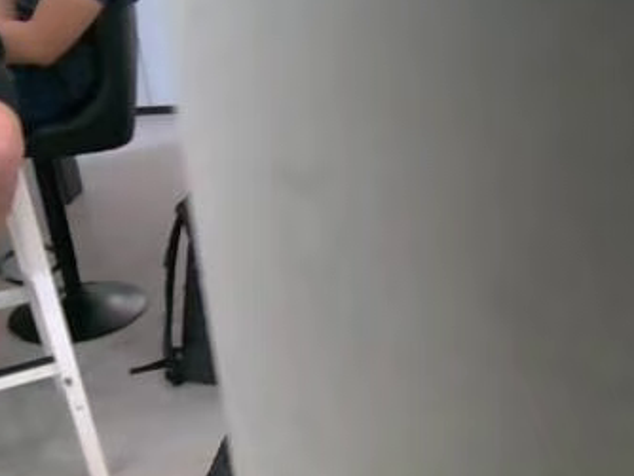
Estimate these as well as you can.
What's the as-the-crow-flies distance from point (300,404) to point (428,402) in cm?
It comes to 1.0 cm.
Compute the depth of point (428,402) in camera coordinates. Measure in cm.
I'd estimate 5.1 cm.
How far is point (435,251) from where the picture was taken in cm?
Depth: 4.8 cm.
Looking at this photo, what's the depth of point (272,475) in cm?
About 6.0 cm from the camera.
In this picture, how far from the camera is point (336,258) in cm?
Estimated at 5.1 cm.
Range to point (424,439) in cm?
I'd estimate 5.2 cm.
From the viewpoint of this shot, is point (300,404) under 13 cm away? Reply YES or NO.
YES
